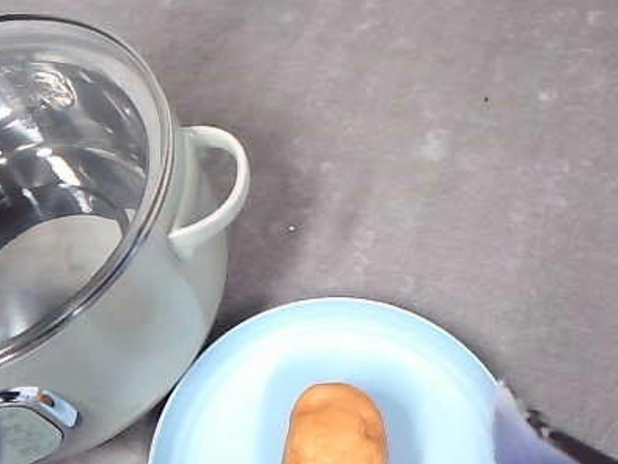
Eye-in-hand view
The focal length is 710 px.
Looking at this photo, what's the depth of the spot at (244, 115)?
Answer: 54.9cm
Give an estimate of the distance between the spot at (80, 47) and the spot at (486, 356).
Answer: 29.9cm
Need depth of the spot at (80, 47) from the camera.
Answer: 41.8cm
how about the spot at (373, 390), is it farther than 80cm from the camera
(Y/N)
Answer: N
